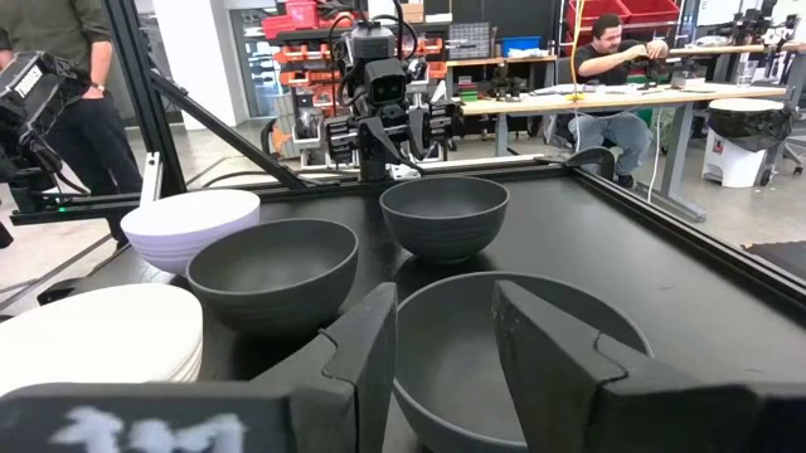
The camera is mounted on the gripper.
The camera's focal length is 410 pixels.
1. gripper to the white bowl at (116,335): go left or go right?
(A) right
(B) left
B
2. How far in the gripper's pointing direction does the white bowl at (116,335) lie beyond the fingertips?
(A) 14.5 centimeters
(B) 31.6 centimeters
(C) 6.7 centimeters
A
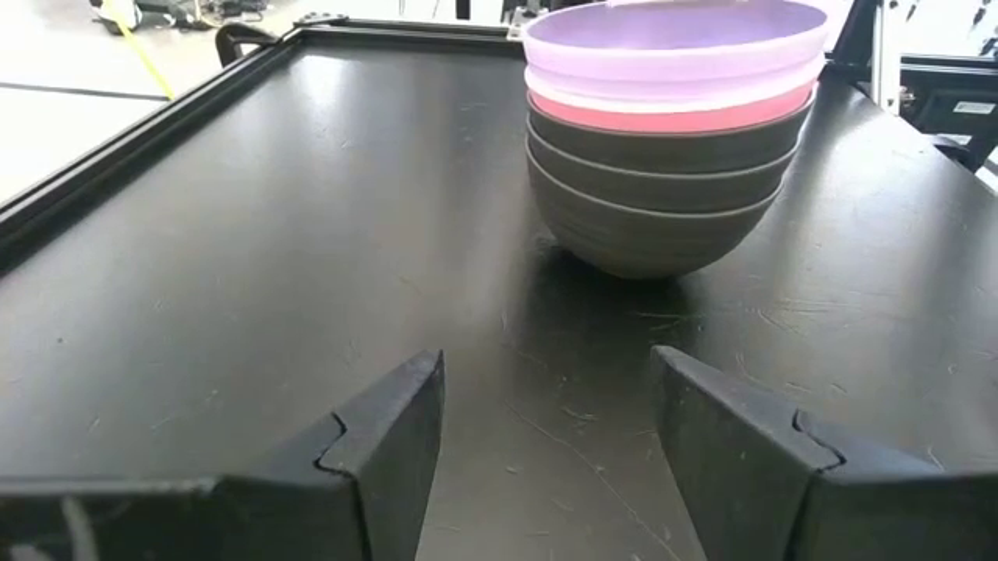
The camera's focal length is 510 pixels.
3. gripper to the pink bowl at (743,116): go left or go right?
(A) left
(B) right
B
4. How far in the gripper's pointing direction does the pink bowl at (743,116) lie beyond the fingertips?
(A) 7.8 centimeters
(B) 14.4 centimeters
B
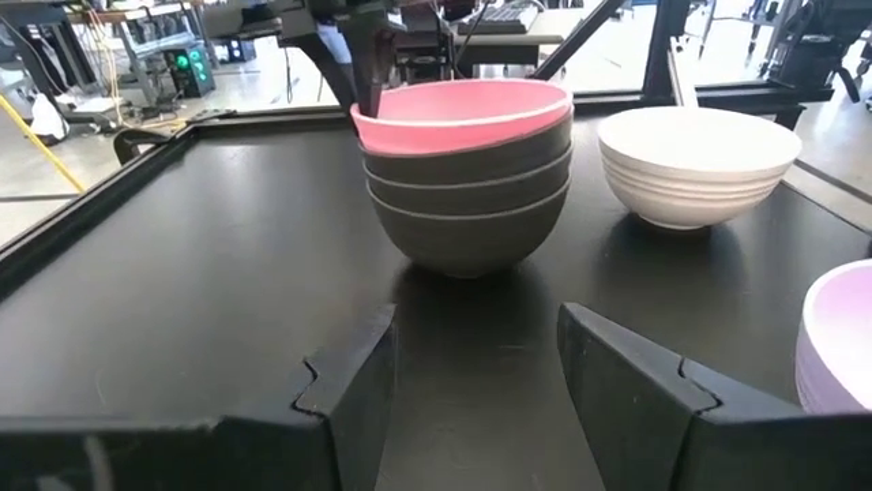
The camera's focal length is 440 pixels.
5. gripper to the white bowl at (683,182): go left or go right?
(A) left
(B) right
B
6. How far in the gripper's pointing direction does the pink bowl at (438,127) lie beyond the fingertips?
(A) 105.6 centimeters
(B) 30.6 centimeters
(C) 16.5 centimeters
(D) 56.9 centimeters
C
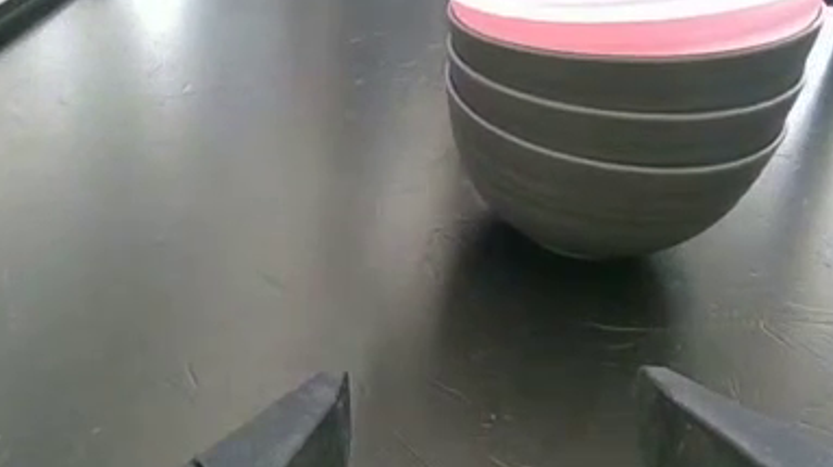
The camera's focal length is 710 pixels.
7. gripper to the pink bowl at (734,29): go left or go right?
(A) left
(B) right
B
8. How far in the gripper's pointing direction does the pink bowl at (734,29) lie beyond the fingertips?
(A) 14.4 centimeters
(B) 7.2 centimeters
A
